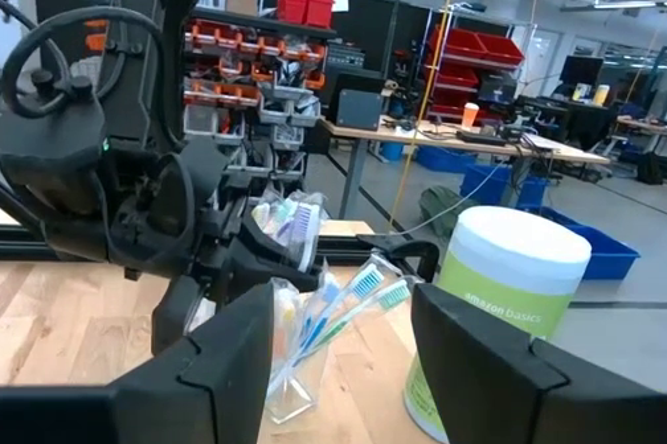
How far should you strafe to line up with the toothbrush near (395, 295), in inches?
Maybe 2.7 inches to the right.
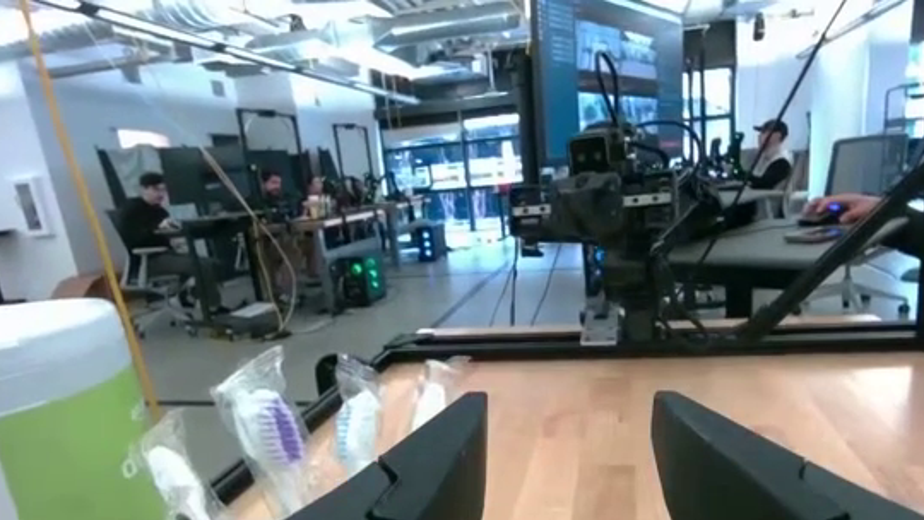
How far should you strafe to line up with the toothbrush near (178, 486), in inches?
Maybe 6.0 inches to the left.
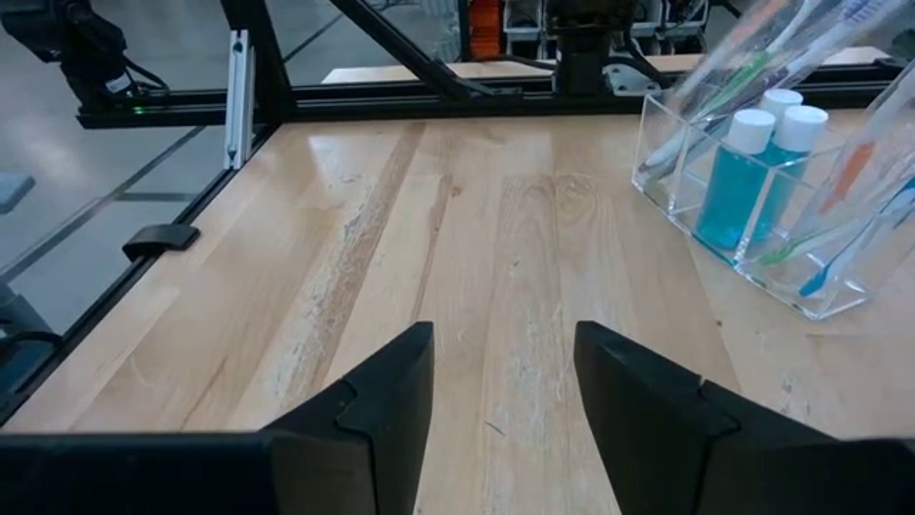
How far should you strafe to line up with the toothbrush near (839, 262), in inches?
Maybe 8.1 inches to the right.
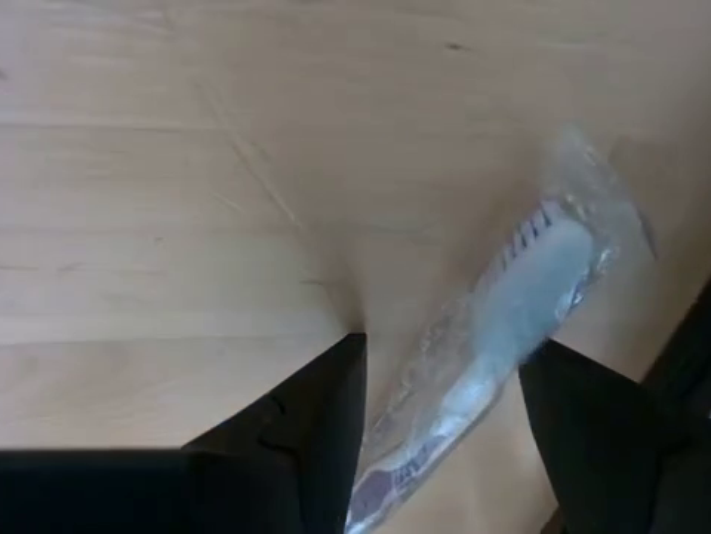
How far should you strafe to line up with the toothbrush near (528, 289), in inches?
Maybe 0.6 inches to the right.
